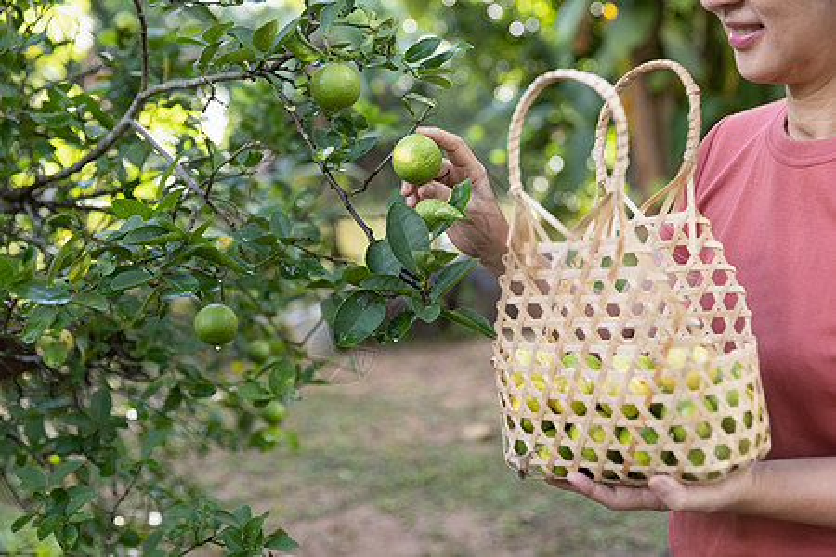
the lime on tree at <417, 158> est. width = 1.8 inches.
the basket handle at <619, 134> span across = 3.9 inches.
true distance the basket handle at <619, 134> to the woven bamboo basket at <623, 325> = 6.2 inches.
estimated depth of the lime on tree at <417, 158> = 50.6 inches.
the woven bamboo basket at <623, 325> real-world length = 13.8 inches.
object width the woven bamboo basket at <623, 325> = 8.5 inches.
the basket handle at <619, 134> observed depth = 42.5 inches.
